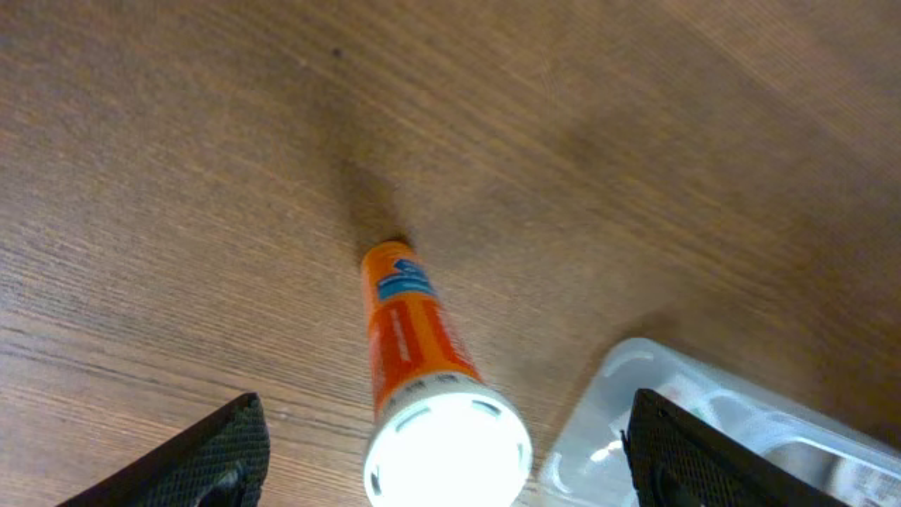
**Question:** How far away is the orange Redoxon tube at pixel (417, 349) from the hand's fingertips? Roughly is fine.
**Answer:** 2 cm

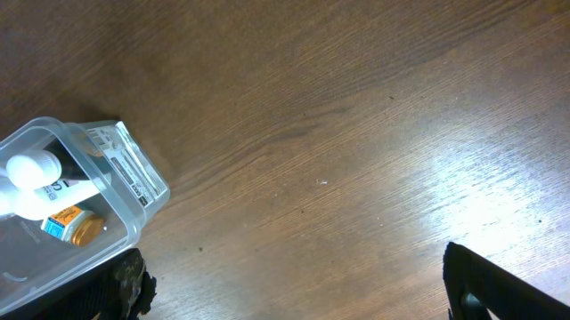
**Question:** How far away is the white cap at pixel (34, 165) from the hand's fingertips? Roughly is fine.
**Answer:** 24 cm

